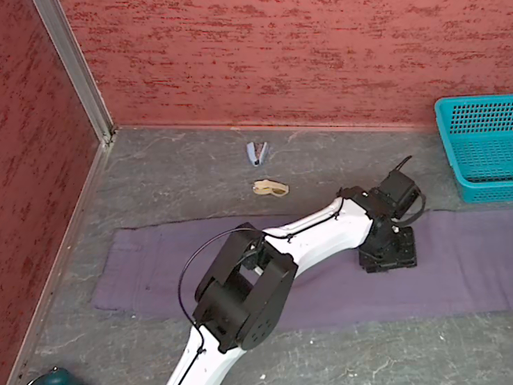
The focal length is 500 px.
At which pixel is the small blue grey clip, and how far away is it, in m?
(255, 151), 1.171 m
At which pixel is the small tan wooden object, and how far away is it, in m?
(264, 186), 1.104 m
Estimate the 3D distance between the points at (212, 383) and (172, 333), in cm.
31.7
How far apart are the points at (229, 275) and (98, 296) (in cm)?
45.4
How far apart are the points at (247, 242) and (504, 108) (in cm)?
81.6
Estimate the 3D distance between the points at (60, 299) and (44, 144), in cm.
31.0
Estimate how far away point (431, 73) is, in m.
1.142
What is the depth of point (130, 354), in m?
0.885
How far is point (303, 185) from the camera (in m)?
1.137
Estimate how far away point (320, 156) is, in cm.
119.1
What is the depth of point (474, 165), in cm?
117.0
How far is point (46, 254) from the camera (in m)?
1.029
